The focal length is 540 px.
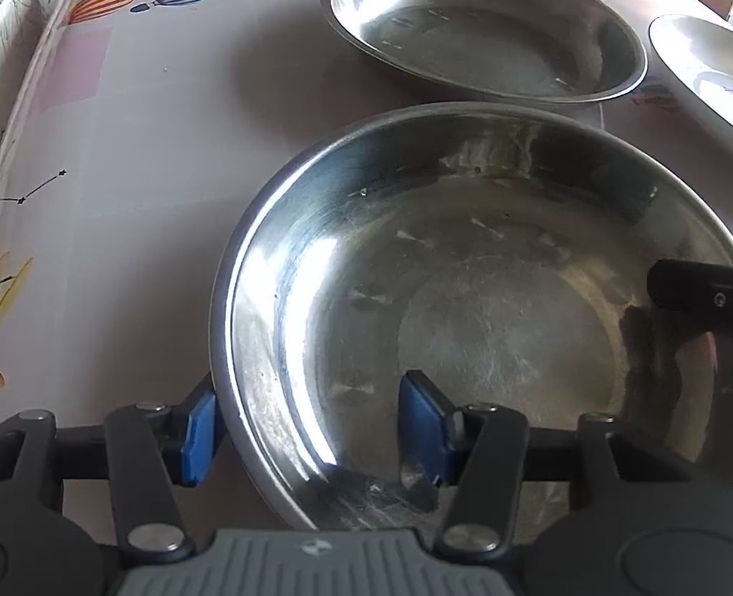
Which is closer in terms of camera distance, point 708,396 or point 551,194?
point 708,396

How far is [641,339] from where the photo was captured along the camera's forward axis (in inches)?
7.06

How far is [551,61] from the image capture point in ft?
0.983

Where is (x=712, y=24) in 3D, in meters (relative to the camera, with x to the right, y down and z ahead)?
(0.283, -0.207, 0.317)

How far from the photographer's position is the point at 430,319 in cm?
18.2

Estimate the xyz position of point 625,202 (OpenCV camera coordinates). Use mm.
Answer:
(105, -36, 194)

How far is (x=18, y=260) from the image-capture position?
19.9 cm

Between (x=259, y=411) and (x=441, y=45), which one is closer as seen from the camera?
(x=259, y=411)

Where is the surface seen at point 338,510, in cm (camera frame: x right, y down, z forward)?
(-0.6, 5.6, 13.2)

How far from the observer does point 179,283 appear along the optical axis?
7.74 inches

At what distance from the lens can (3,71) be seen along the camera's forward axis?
415 mm

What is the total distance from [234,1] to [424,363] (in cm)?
31.0

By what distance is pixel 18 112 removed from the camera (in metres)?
0.276

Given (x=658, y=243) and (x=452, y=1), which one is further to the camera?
(x=452, y=1)

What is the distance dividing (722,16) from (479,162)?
98.6 cm

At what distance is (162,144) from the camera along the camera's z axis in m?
0.242

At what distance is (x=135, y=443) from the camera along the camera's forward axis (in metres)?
0.083

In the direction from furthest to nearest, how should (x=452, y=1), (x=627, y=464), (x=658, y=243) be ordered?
1. (x=452, y=1)
2. (x=658, y=243)
3. (x=627, y=464)

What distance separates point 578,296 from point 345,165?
0.099 m

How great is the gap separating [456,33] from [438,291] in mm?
208

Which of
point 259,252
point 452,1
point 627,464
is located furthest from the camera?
point 452,1

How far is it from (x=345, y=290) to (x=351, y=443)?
5.3 centimetres

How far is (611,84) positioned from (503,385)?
19.5 cm
